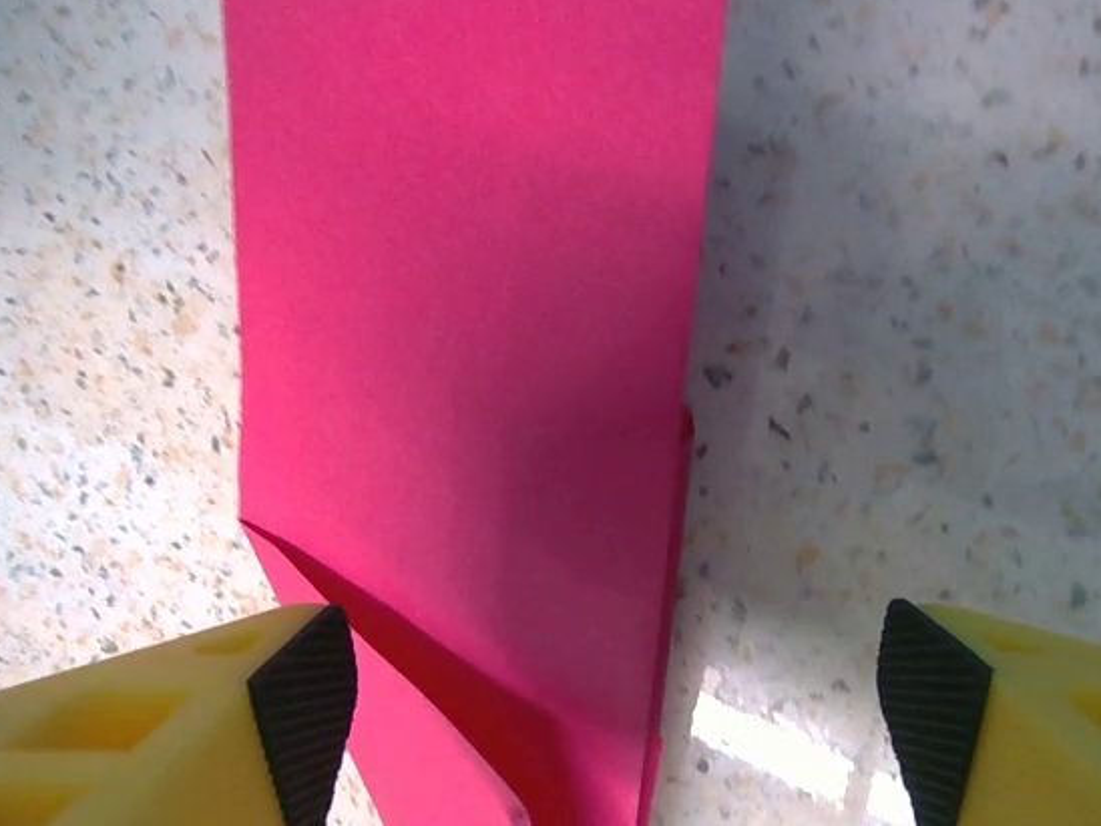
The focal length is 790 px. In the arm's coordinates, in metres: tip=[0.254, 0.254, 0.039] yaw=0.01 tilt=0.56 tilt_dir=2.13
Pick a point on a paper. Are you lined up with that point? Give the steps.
Paper: at (473, 306)
Spot straight below the gripper: (669, 586)
Error right in the image ≈ -0.031 m
Error up in the image ≈ 0.042 m
Image right, in the arm's axes = (cos(yaw), sin(yaw)) = (cos(0.01), sin(0.01)) = (1.000, 0.010)
Image up, in the arm's axes = (-sin(yaw), cos(yaw)) = (-0.010, 1.000)
Move = error right × image right + error up × image up = -0.031 × (1.000, 0.010) + 0.042 × (-0.010, 1.000) = (-0.031, 0.042) m
Goal = tip + move = (0.254, 0.254) + (-0.031, 0.042) = (0.223, 0.296) m
Length of the move = √((-0.031)² + 0.042²) = 0.052 m
Lined up (within 0.02 m)? 0.052 ≥ 0.02, so no
